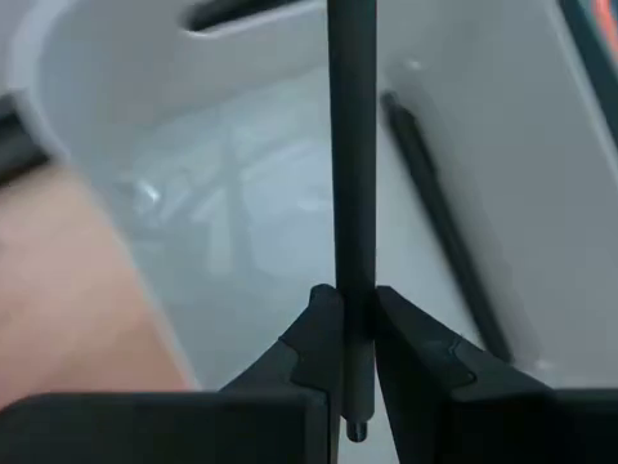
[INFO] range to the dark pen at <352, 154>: 0.087 m
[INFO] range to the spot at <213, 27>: 0.120 m
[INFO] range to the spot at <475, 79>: 0.135 m
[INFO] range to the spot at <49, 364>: 0.143 m
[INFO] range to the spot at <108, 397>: 0.037 m
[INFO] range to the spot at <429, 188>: 0.179 m
